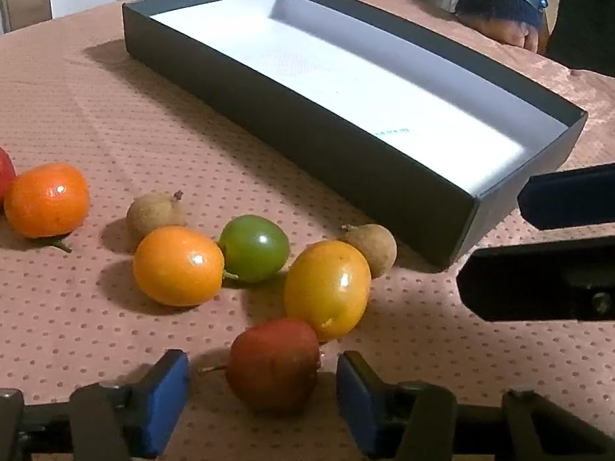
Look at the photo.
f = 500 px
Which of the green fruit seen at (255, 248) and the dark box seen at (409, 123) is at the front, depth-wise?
the green fruit
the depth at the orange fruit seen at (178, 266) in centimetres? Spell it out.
eighteen centimetres
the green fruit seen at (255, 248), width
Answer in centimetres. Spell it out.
three centimetres
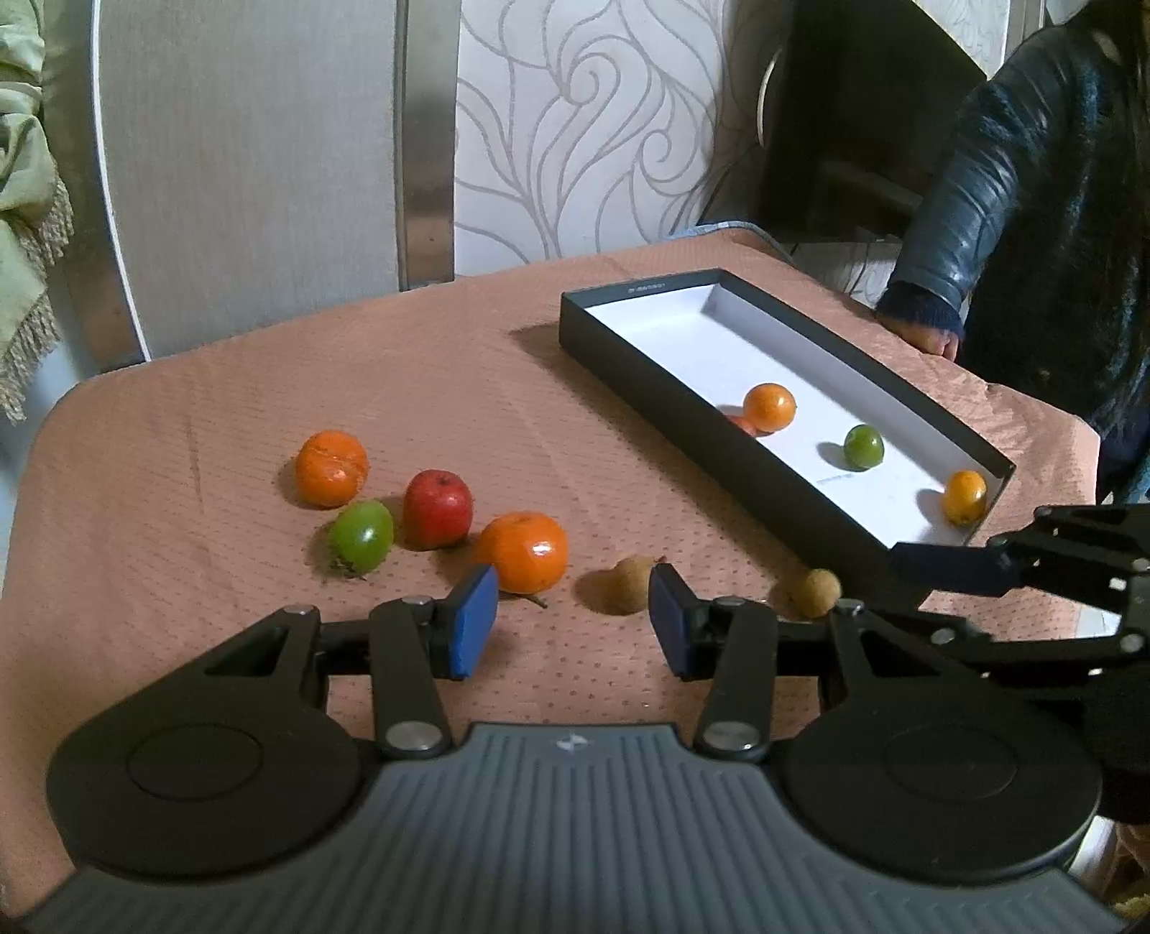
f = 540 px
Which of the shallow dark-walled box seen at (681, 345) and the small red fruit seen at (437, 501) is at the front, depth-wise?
the small red fruit
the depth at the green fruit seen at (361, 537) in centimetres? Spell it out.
twenty-two centimetres
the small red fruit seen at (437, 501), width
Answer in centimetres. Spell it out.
three centimetres
